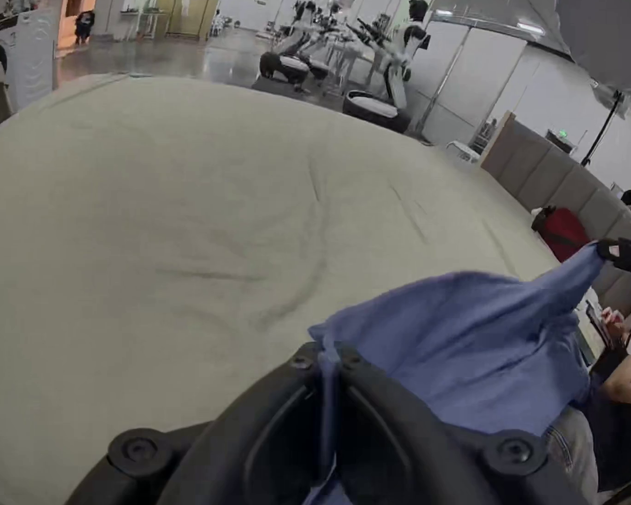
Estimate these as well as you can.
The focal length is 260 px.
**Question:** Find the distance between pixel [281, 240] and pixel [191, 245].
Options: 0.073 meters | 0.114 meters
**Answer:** 0.114 meters

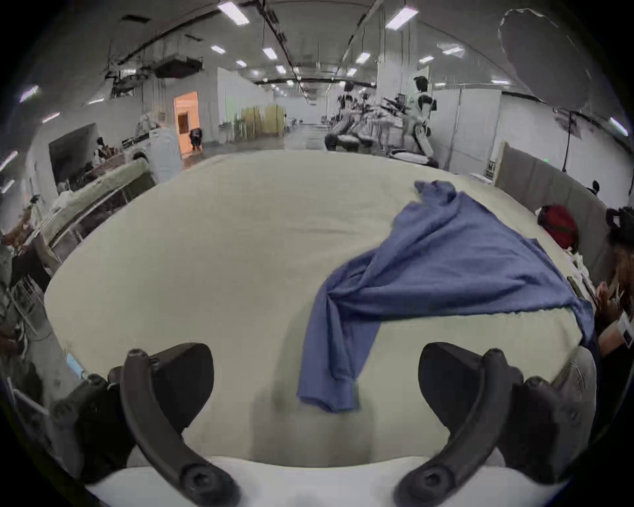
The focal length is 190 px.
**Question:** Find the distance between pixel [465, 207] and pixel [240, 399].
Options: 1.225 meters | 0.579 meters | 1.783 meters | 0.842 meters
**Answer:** 0.579 meters

